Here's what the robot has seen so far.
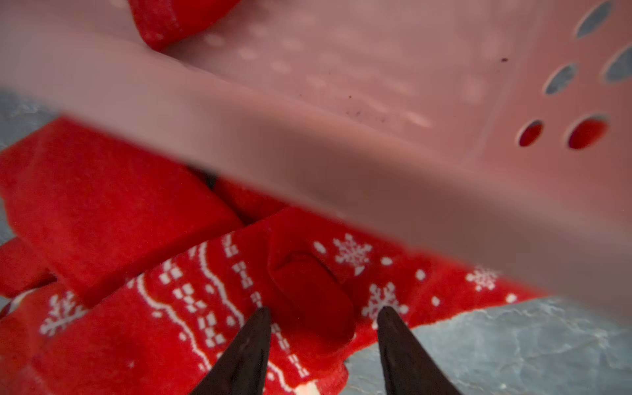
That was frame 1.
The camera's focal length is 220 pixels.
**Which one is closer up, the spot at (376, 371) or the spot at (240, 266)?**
That's the spot at (240, 266).

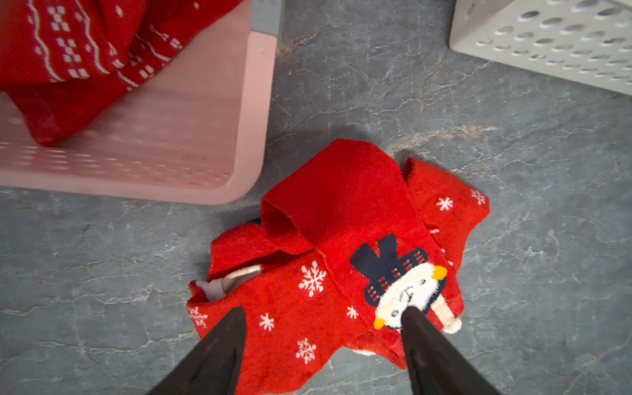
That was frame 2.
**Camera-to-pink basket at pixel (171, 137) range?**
6 inches, roughly.

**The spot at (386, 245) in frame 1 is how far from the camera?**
I'd estimate 3 inches.

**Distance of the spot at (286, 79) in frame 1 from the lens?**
Roughly 4 inches.

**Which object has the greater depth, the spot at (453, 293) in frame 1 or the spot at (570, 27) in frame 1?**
The spot at (453, 293) in frame 1 is further away.

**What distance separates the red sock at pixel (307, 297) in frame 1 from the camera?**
3 inches.

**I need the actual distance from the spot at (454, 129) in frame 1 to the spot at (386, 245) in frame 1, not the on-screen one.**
approx 2 inches

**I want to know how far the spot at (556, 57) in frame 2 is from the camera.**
About 6 inches.

